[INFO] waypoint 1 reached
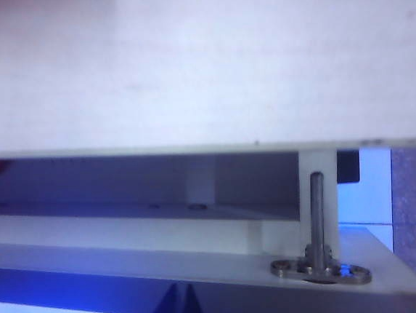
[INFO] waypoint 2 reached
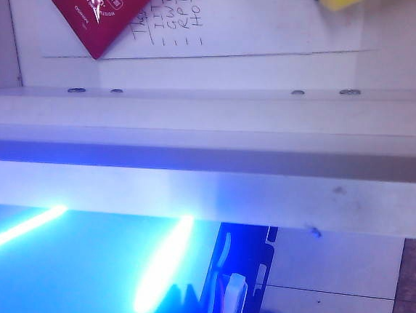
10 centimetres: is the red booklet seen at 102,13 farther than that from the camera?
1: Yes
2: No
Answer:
1
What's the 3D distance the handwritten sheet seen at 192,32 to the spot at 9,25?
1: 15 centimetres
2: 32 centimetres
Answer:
1
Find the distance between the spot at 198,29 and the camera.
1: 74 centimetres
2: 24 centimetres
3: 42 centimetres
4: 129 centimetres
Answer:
2
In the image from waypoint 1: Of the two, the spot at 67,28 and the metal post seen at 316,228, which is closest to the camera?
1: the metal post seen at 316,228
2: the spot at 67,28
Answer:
2
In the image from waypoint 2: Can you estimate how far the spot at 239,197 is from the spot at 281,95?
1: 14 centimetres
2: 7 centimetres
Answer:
1
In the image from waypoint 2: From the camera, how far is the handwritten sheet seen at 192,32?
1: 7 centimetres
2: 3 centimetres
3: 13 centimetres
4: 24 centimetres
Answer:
4
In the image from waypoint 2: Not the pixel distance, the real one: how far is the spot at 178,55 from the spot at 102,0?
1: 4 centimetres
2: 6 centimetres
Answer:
2
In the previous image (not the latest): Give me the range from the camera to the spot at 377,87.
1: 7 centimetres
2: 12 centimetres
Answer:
1
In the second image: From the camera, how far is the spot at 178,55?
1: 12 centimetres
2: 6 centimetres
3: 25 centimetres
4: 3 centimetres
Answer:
3
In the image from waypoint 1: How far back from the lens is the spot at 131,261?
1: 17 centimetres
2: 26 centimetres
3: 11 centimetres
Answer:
1
